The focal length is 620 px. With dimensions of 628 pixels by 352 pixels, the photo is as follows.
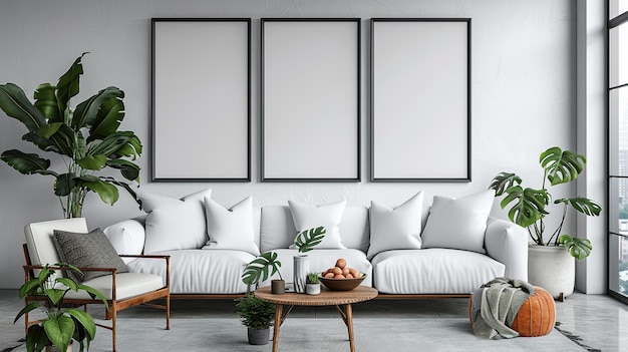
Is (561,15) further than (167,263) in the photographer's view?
Yes

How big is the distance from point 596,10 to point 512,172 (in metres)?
1.66

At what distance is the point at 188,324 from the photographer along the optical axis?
457cm

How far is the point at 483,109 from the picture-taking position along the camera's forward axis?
5938 mm

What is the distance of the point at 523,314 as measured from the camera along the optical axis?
4172mm

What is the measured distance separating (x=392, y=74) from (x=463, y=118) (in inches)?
31.2

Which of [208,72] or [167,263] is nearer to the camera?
[167,263]

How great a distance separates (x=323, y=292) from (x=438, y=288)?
126 centimetres

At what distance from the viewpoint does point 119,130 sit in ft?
19.0

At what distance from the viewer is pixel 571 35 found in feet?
19.5

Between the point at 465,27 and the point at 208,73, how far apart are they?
2.47m

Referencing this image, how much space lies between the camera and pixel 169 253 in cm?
492

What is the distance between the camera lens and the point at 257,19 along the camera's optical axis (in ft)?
19.4

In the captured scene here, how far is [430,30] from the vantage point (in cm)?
590

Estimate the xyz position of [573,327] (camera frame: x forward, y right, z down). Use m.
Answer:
(4.46, 1.85, 1.08)

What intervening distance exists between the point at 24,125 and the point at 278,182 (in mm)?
2460

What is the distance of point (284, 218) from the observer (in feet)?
18.1

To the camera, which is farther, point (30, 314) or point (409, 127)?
point (409, 127)

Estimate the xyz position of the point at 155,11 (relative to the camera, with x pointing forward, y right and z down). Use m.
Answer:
(5.91, -1.49, -1.56)

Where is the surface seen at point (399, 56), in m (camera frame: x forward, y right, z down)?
(5.89, 0.81, -1.13)

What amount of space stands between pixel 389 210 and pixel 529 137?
1.64 metres
